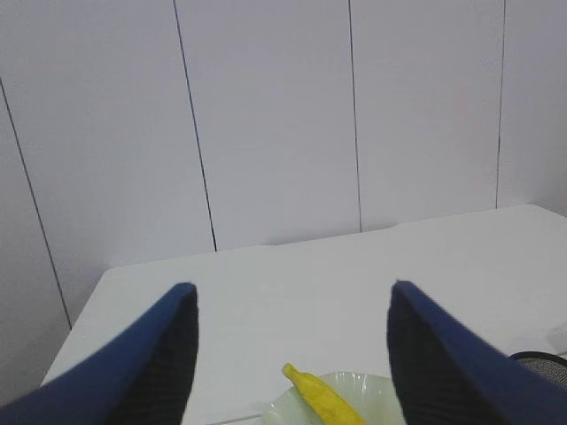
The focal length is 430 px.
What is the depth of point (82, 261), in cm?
109.8
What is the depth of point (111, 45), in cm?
96.0
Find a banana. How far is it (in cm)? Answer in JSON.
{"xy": [324, 394], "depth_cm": 53.8}
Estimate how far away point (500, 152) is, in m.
1.169
